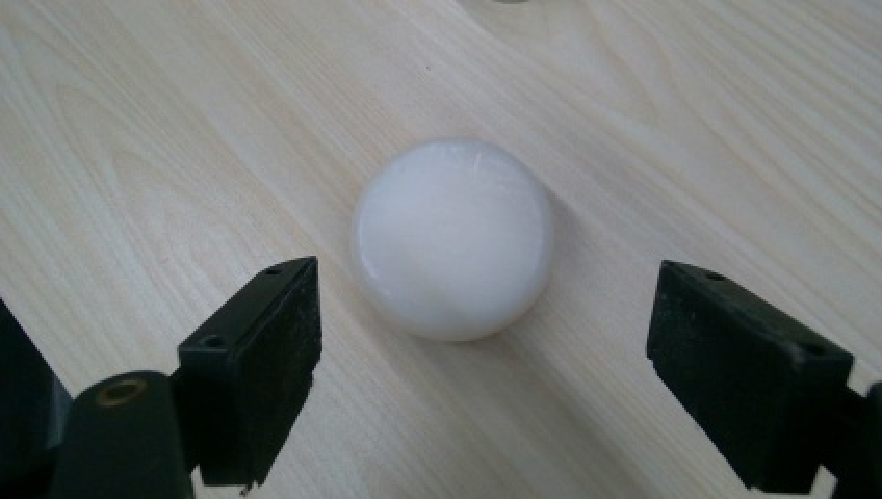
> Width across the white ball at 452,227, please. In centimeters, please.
6.2 centimeters
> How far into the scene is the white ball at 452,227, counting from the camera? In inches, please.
5.5 inches
